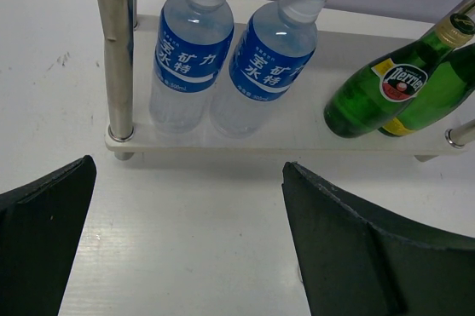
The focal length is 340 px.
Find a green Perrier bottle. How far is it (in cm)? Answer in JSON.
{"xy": [381, 89], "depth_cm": 34.8}
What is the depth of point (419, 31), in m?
0.65
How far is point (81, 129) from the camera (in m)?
0.44
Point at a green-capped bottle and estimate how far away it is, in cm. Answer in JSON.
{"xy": [451, 83], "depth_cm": 35.2}
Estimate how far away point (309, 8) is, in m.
0.24
